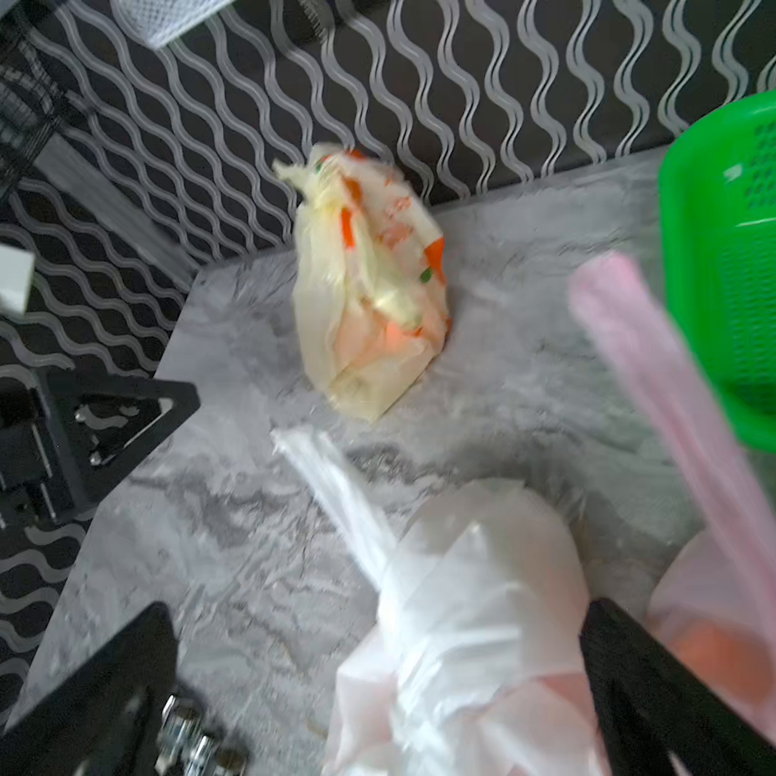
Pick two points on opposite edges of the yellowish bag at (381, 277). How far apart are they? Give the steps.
Physical size: about 14.3 cm
Edge pixels: (294, 289), (441, 269)
Size in the image = sqrt((441 - 294)^2 + (289 - 269)^2) = 148 px
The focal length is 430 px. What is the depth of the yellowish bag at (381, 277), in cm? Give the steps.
Distance from the camera = focal length * physical size / size in the image = 430 * 14.3 / 148 = 41.5 cm
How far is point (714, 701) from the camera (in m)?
0.069
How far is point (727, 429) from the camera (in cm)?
17.2
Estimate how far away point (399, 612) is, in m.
0.233
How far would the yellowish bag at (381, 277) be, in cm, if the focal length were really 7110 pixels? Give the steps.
Distance from the camera = focal length * physical size / size in the image = 7110 * 14.3 / 148 = 687.0 cm
